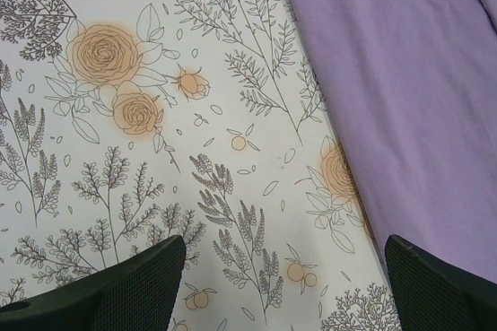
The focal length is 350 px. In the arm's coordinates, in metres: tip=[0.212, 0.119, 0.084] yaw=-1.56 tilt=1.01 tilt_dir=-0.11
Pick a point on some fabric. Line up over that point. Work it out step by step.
Fabric: pixel (455, 162)
Going straight down, the gripper lands at: (264, 244)
Error right in the image ~ 0.131 m
Error up in the image ~ 0.056 m
Image right, in the arm's axes = (cos(yaw), sin(yaw)) = (cos(-1.56), sin(-1.56)) = (0.011, -1.000)
Image up, in the arm's axes = (-sin(yaw), cos(yaw)) = (1.000, 0.011)
Move = error right * image right + error up * image up = 0.131 * (0.011, -1.000) + 0.056 * (1.000, 0.011) = (0.057, -0.130) m
Goal = tip + move = (0.212, 0.119) + (0.057, -0.130) = (0.269, -0.011) m
Distance to move = sqrt(0.057**2 + (-0.130)**2) = 0.142 m
Lined up already (within 0.02 m)? 0.142 >= 0.02, so no
